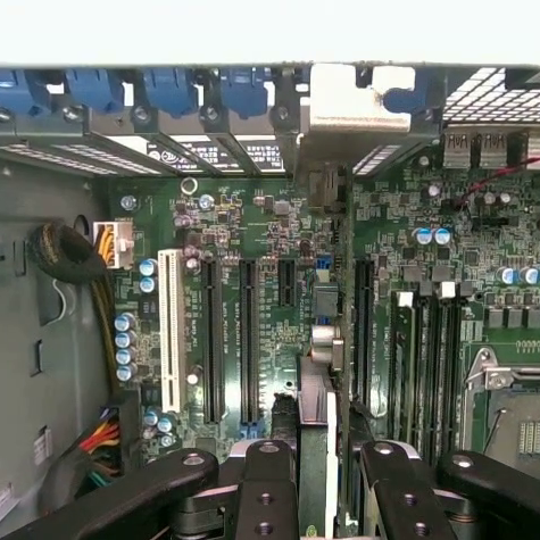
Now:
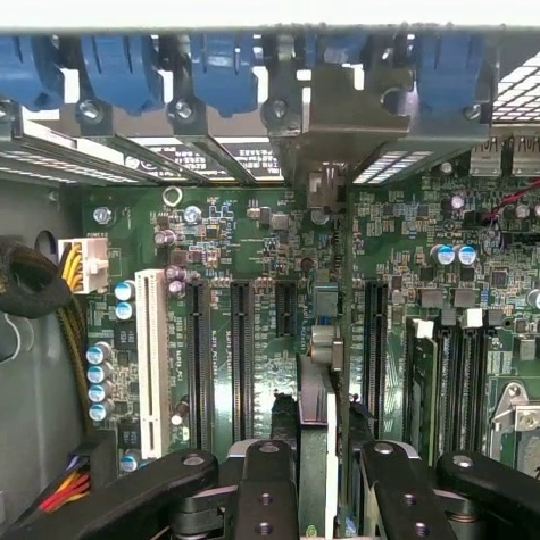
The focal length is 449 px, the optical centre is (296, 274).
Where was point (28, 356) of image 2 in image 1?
[69, 320]
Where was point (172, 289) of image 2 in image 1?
[189, 265]
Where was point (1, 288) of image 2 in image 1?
[54, 258]
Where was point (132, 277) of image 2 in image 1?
[154, 256]
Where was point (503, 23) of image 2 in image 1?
[423, 60]
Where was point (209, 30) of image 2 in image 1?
[240, 65]
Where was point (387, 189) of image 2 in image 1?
[374, 180]
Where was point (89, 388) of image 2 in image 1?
[116, 352]
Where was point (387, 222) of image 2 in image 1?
[374, 208]
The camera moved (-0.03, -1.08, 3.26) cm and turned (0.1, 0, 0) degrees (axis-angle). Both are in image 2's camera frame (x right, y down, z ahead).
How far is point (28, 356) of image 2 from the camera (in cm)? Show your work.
Match in image 1: (69, 320)
Lens distortion: small
Without the rotation = (69, 320) rotated by (-0.1, 0, 0) degrees = (69, 321)
Disparity in x = 69 − 28 = 41 px
Pixels from centre = 69 − 296 = -227 px
Depth = (focal length × move right − pixels from centre × move ahead) ÷ disparity = (449 × (-0.03) − (-227) × 3.26) ÷ 41 = (-13.47 − (-740.02)) ÷ 41 = 726.55 ÷ 41 = 17.7 cm
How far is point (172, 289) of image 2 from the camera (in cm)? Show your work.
Match in image 1: (189, 265)
Lens distortion: small
Without the rotation = (189, 265) rotated by (-0.1, 0, 0) degrees = (189, 266)
Disparity in y = 266 − 289 = -23 px
Pixels from centre = 266 − 274 = -8 px
Depth = (focal length × move down − pixels from centre × move ahead) ÷ disparity = (449 × (-1.08) − (-8) × 3.26) ÷ (-23) = (-484.92 − (-26.08)) ÷ (-23) = -458.84 ÷ (-23) = 19.9 cm
